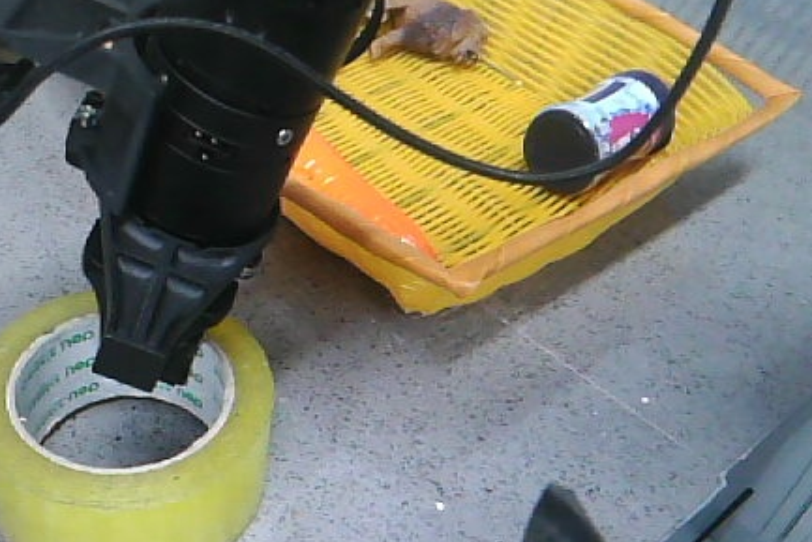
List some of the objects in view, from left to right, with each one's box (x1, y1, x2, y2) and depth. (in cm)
1. orange plastic object: [293, 129, 437, 257], 46.7 cm
2. dark labeled bottle: [523, 69, 675, 193], 48.3 cm

